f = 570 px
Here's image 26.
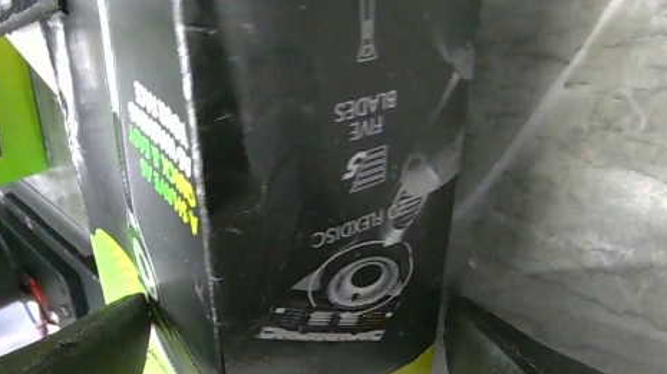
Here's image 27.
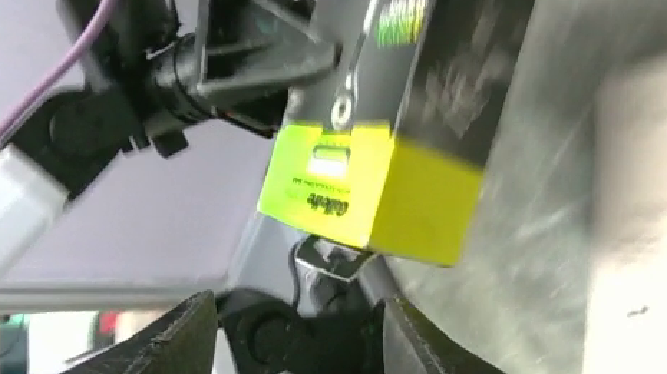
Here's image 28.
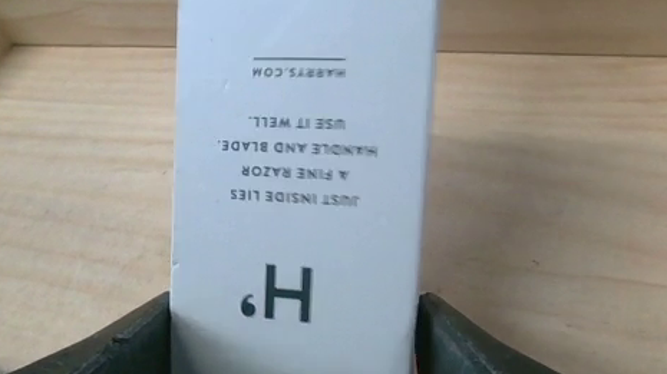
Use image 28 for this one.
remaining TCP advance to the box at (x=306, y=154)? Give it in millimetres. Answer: Roughly 10mm ahead of the tips.
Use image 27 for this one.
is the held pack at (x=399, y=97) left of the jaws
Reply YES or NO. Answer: NO.
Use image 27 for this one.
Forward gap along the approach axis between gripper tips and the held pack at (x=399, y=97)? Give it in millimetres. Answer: Approximately 110mm.
